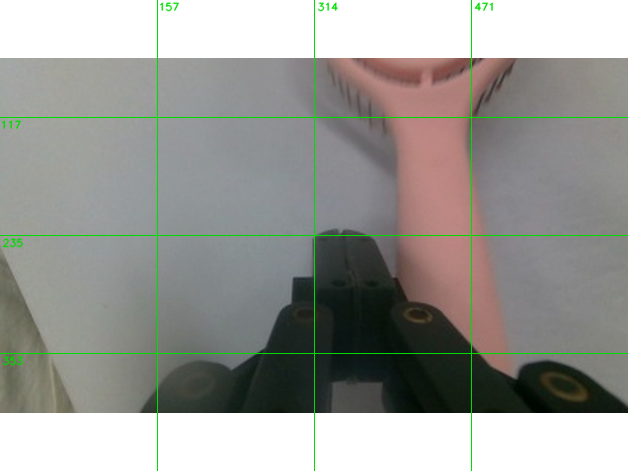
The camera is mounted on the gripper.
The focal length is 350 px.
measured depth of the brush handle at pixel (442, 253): 3.3 inches.
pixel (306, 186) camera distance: 5.2 inches.
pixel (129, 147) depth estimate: 6.0 inches.
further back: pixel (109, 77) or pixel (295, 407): Pixel (109, 77).
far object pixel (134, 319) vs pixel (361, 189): Pixel (134, 319).
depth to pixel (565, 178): 4.4 inches.
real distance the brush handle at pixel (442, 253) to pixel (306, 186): 2.5 inches.
